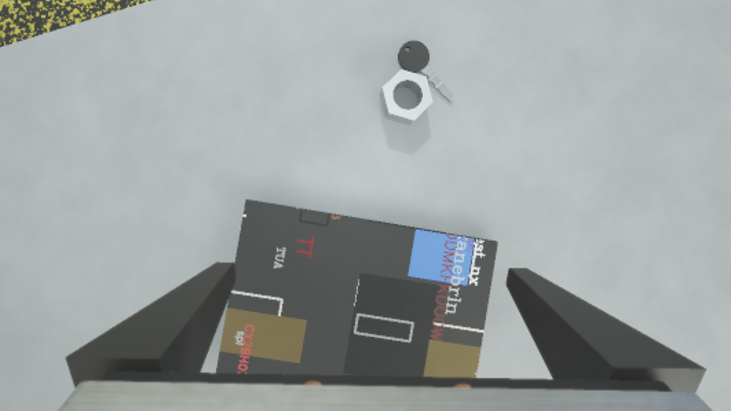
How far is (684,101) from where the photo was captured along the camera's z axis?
1.001ft

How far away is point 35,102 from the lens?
26.5cm

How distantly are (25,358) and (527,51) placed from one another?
0.43 metres

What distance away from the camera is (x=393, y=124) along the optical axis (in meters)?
0.29

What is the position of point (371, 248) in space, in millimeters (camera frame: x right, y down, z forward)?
(3, 30, 271)

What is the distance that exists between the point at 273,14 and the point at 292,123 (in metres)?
0.08

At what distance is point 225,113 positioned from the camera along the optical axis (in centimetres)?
27.6

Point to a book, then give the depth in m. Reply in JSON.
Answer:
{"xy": [354, 297], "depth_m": 0.270}

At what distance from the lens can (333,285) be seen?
0.882 ft

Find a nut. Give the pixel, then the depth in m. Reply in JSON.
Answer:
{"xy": [412, 84], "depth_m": 0.277}

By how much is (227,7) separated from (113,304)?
0.23 meters

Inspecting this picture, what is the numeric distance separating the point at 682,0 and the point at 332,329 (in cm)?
36.2

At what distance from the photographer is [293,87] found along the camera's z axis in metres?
0.28

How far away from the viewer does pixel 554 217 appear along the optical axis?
0.30 m

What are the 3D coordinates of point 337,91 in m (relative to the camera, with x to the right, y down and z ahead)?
(-0.021, -0.084, 0.283)

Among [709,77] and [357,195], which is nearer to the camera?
[357,195]

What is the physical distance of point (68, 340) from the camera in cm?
26.7
